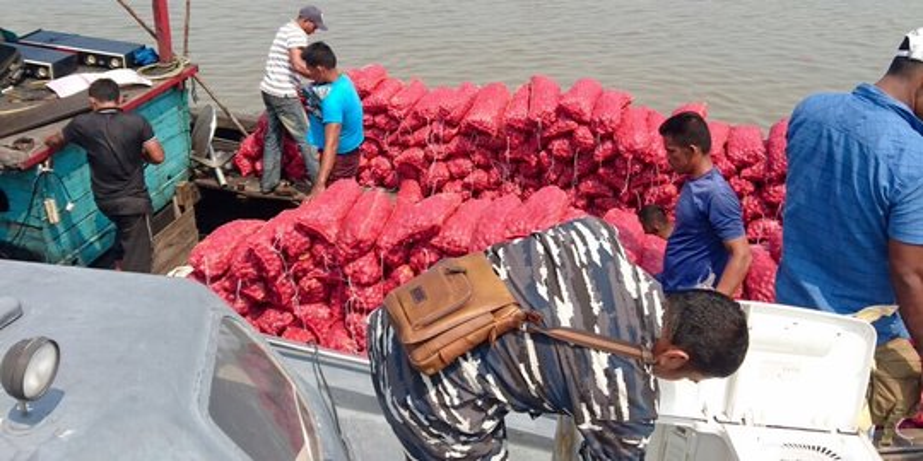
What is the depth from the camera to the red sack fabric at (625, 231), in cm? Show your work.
Edge pixels: (608, 210), (640, 254)
Actual size across the line of sight ~ 32.4 cm
Size in pixels = sqrt((640 - 608)**2 + (254 - 210)**2) = 54 px
Focal length ~ 800 px
Distance = focal length * actual size / size in pixels = 800 * 32.4 / 54 = 480.0 cm
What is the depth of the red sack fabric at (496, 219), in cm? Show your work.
Edge pixels: (510, 194), (479, 250)
Actual size across the line of sight ~ 35.4 cm
Size in pixels = sqrt((510 - 479)**2 + (250 - 194)**2) = 64 px
Distance = focal length * actual size / size in pixels = 800 * 35.4 / 64 = 442.5 cm
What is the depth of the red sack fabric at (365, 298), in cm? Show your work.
Edge pixels: (345, 292), (385, 292)
Actual size across the line of sight ~ 23.1 cm
Size in pixels = 385 - 345 = 40 px
Distance = focal length * actual size / size in pixels = 800 * 23.1 / 40 = 462.0 cm
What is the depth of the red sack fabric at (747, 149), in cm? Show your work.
Edge pixels: (742, 124), (742, 168)
Actual size across the line of sight ~ 30.4 cm
Size in pixels = 168 - 124 = 44 px
Distance = focal length * actual size / size in pixels = 800 * 30.4 / 44 = 552.7 cm
